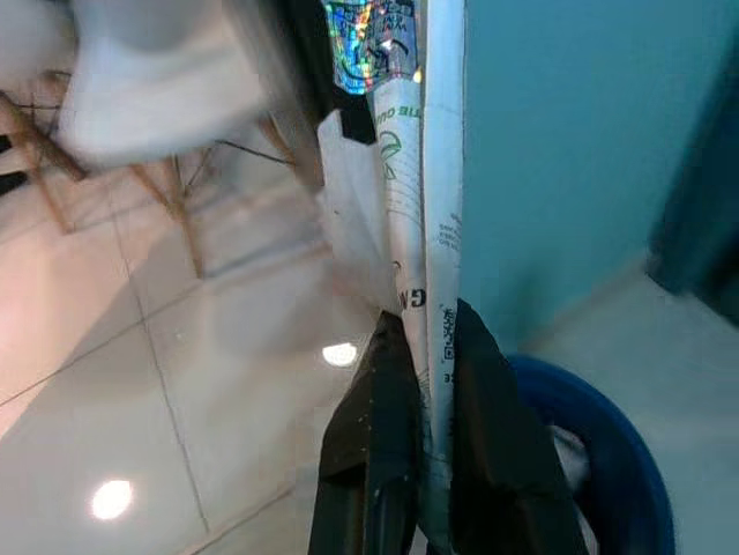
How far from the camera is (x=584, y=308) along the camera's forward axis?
85.4 cm

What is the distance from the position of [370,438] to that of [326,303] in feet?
2.934

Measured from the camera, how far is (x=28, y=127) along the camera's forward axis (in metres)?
1.155

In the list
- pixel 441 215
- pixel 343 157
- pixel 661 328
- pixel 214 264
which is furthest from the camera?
pixel 214 264

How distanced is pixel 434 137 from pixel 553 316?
31.89 inches

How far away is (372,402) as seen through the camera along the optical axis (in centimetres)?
6.5

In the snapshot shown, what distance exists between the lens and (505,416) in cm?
6.5

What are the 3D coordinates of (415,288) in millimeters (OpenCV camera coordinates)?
(6, 2, 75)

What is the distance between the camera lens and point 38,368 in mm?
998

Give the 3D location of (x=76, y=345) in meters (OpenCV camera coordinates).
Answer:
(-0.644, 0.154, 1.015)

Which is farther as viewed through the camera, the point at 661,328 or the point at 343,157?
the point at 661,328

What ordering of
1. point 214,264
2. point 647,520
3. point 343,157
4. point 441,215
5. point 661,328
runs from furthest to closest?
point 214,264
point 661,328
point 647,520
point 343,157
point 441,215

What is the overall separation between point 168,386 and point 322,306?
336mm

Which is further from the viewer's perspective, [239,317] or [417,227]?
[239,317]

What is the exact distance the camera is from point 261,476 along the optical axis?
789mm

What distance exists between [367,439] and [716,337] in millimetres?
958

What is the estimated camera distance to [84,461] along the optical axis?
85.7cm

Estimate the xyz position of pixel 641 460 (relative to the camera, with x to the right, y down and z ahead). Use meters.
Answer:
(0.241, 0.169, 0.424)

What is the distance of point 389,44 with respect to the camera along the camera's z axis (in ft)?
0.295

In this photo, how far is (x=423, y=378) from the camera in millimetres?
73

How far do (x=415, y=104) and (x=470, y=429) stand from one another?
54 mm

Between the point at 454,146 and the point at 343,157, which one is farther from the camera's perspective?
the point at 343,157

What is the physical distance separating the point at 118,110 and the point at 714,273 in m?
1.035
